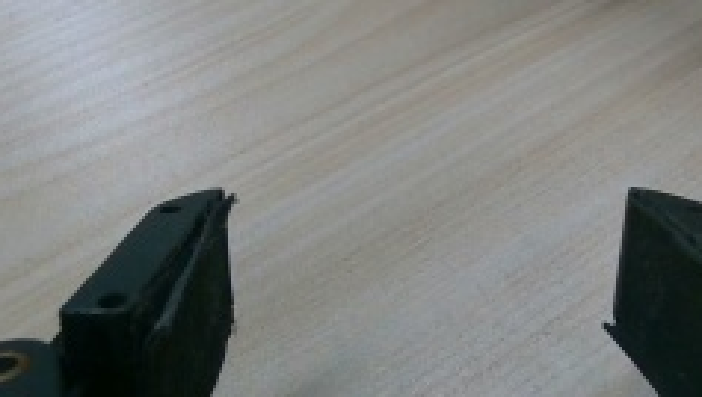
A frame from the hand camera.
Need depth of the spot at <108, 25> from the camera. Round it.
19 cm
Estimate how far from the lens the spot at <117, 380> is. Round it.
6 cm
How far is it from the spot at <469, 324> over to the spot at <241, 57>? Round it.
10 cm
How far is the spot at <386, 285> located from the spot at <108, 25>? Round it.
12 cm
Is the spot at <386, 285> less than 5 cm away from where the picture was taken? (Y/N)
N
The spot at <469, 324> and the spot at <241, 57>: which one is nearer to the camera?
The spot at <469, 324>
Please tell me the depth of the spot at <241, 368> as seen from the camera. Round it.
12 cm
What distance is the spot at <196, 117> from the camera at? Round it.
16 cm
